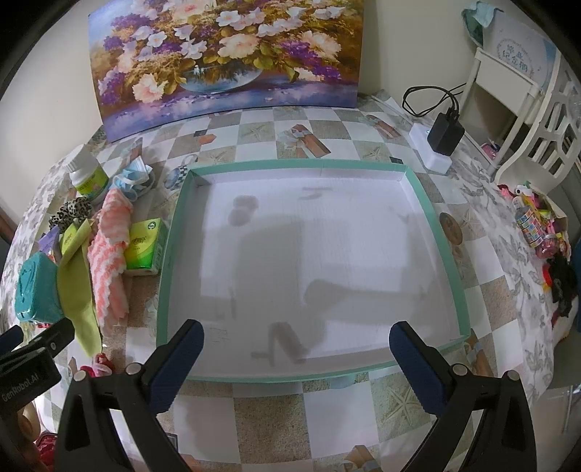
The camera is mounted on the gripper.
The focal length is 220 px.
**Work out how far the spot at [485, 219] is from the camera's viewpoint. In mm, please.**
Around 276 mm.

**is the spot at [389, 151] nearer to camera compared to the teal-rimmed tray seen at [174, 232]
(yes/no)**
No.

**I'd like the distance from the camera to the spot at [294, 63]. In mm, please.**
Around 319 mm.

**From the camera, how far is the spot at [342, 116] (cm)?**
Around 37.3 cm.

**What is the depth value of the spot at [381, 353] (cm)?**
Around 18.6 cm.

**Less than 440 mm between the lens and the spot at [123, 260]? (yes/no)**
Yes.

